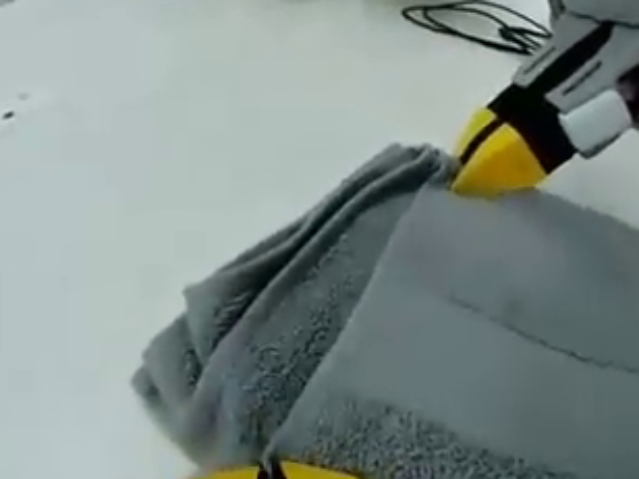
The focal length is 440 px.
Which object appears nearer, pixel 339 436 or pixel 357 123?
pixel 339 436

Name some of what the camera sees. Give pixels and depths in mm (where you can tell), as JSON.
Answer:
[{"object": "grey towel", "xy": [474, 365], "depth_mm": 123}, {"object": "coiled black cable", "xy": [482, 21]}]

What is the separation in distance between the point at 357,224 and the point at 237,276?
51 mm

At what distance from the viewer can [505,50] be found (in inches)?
18.83

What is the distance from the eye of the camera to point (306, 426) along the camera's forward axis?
0.11 m

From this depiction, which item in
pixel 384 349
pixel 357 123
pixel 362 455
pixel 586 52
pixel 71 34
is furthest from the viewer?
pixel 71 34

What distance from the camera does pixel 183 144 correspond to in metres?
0.25

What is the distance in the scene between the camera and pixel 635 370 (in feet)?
0.39

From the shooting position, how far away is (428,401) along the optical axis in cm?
11.4

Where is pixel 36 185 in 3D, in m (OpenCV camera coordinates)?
(-0.163, -0.034, 0.215)

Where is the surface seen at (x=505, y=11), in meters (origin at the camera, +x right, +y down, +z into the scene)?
(0.341, -0.416, 0.669)

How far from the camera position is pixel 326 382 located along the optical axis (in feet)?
0.39

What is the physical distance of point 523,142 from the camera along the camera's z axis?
0.592 ft

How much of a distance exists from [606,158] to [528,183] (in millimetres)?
198

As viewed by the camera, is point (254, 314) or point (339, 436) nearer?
point (339, 436)

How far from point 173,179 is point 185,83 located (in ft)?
0.41

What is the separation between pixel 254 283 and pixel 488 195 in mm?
120

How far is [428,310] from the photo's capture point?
13.9 centimetres
